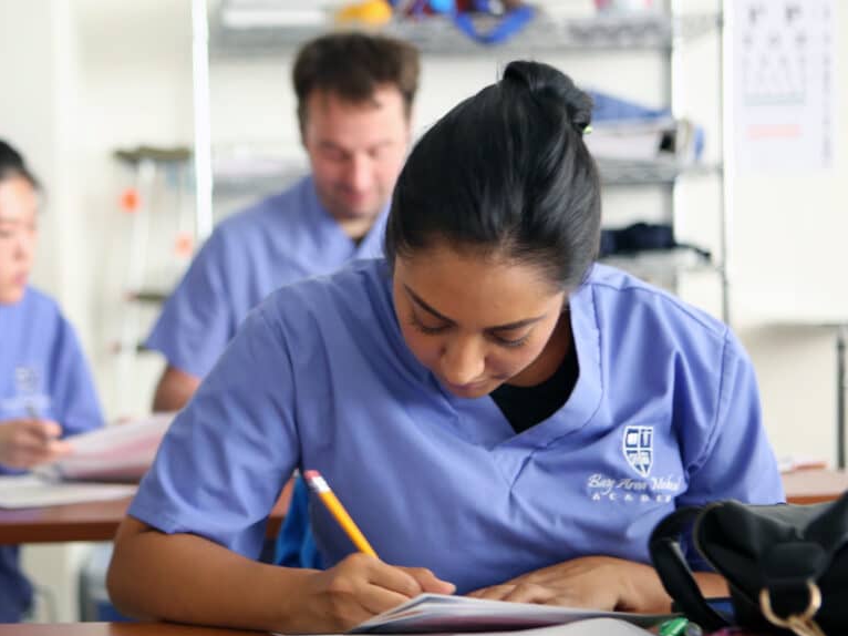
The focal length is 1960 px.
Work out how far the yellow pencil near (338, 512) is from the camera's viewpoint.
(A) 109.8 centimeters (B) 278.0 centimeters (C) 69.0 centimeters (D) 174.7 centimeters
D
